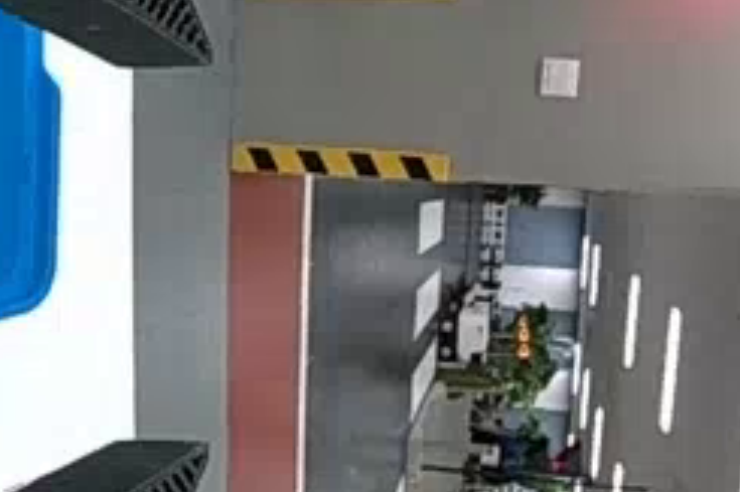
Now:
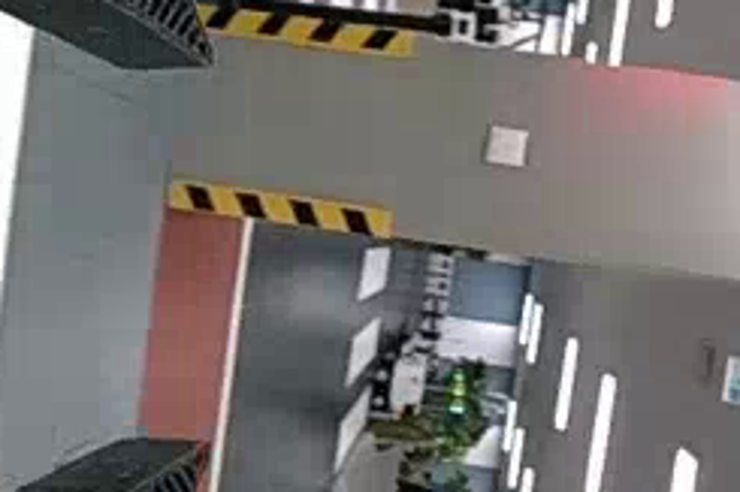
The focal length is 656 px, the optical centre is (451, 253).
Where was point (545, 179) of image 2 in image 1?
[599, 107]
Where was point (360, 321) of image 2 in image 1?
[423, 274]
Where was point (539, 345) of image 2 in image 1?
[600, 287]
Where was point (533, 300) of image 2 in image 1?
[590, 242]
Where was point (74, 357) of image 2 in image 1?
[164, 319]
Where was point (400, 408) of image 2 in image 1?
[467, 358]
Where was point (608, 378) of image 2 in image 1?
[674, 312]
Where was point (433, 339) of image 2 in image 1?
[493, 288]
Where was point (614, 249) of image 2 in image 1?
[677, 171]
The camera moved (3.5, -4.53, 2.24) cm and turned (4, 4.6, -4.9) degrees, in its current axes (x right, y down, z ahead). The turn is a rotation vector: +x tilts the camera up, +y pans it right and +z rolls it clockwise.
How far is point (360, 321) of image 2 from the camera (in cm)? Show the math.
Match in image 1: (423, 274)
Lens distortion: small
Without the rotation = (423, 274) rotated by (-4, -4.6, 4.9) degrees = (366, 316)
Shift in x = 366 − 360 = 6 px, too small to triangulate
Estimated depth ≈ 546.5 cm
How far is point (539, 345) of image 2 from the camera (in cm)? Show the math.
Match in image 1: (600, 287)
Lens distortion: small
Without the rotation = (600, 287) rotated by (-4, -4.6, 4.9) degrees = (541, 343)
Shift in x = 541 − 539 = 2 px, too small to triangulate
Estimated depth ≈ 754.6 cm
